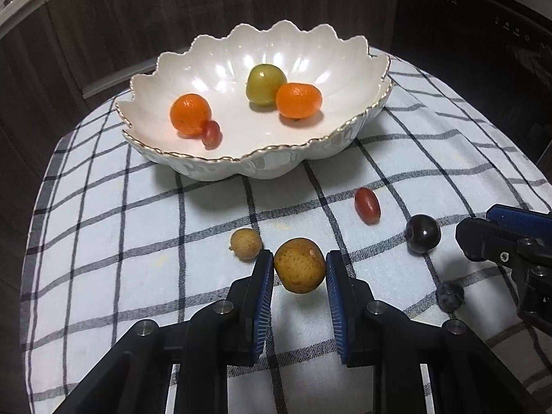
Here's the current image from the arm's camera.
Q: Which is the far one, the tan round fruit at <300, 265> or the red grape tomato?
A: red grape tomato
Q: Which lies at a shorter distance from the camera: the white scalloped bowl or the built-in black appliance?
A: white scalloped bowl
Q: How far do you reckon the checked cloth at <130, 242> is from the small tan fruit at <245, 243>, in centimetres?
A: 11.0
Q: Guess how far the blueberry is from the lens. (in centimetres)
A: 14.4
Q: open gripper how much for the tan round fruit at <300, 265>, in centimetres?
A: 2.2
